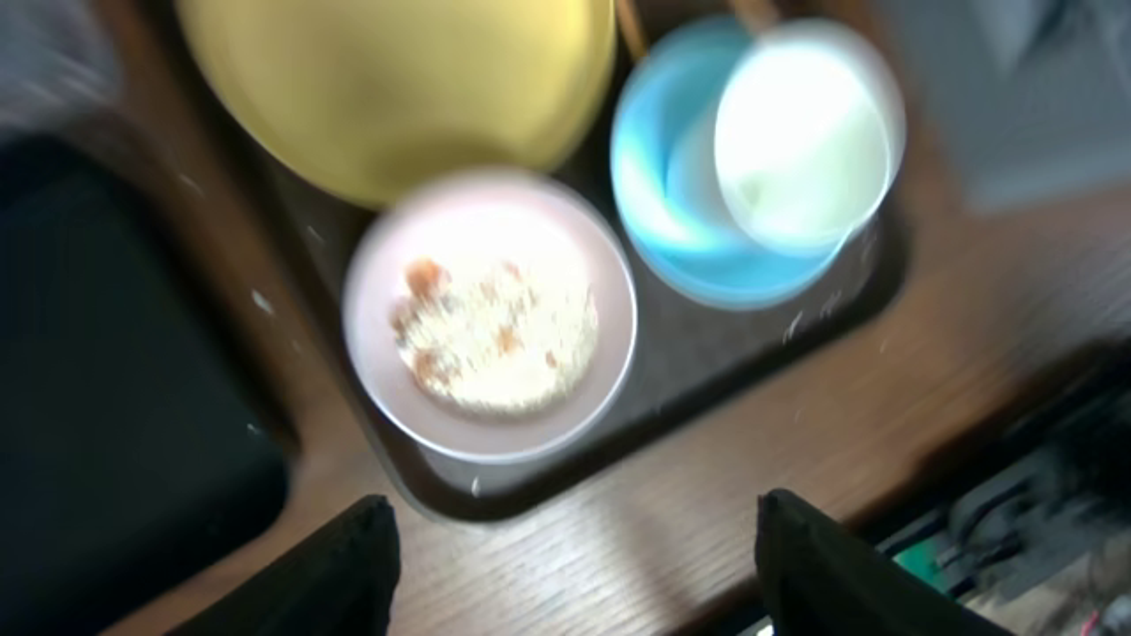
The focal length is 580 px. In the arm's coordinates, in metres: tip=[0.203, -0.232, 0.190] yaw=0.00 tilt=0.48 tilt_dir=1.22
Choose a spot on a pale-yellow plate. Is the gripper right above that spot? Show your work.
Pale-yellow plate: at (391, 90)
Spot straight below the gripper: (500, 388)
Offset right in the image ≈ -0.052 m
Offset up in the image ≈ 0.139 m
Image right, in the arm's axes = (cos(yaw), sin(yaw)) = (cos(0.00), sin(0.00)) = (1.000, 0.000)
Image up, in the arm's axes = (-sin(yaw), cos(yaw)) = (0.000, 1.000)
Move = offset right * image right + offset up * image up = -0.052 * (1.000, 0.000) + 0.139 * (0.000, 1.000) = (-0.052, 0.139) m
Target = tip + move = (0.203, -0.232) + (-0.052, 0.139) = (0.151, -0.093) m
Distance to move = sqrt((-0.052)^2 + 0.139^2) = 0.148 m
Lined up (within 0.02 m)? 0.148 >= 0.02, so no
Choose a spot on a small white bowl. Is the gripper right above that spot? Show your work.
Small white bowl: at (497, 214)
Spot straight below the gripper: (500, 388)
Offset right in the image ≈ -0.003 m
Offset up in the image ≈ 0.080 m
Image right, in the arm's axes = (cos(yaw), sin(yaw)) = (cos(0.00), sin(0.00)) = (1.000, 0.000)
Image up, in the arm's axes = (-sin(yaw), cos(yaw)) = (0.000, 1.000)
Move = offset right * image right + offset up * image up = -0.003 * (1.000, 0.000) + 0.080 * (0.000, 1.000) = (-0.003, 0.080) m
Target = tip + move = (0.203, -0.232) + (-0.003, 0.080) = (0.200, -0.152) m
Distance to move = sqrt((-0.003)^2 + 0.080^2) = 0.080 m
Lined up (within 0.02 m)? 0.080 >= 0.02, so no
